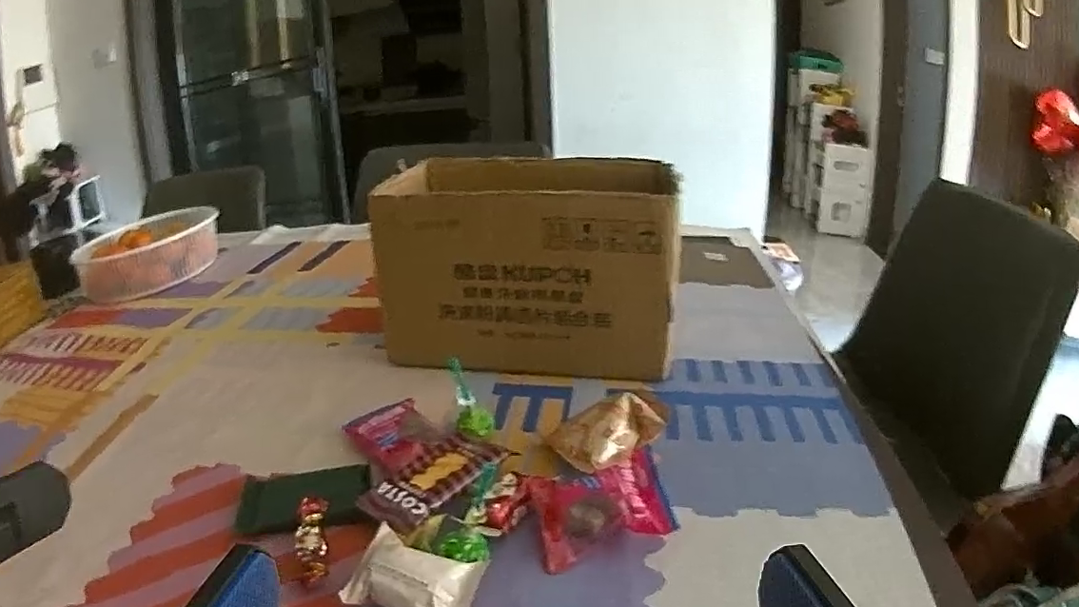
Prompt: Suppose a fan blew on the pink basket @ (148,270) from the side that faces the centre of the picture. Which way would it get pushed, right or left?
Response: left

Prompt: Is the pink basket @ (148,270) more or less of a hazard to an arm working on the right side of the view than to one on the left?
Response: less

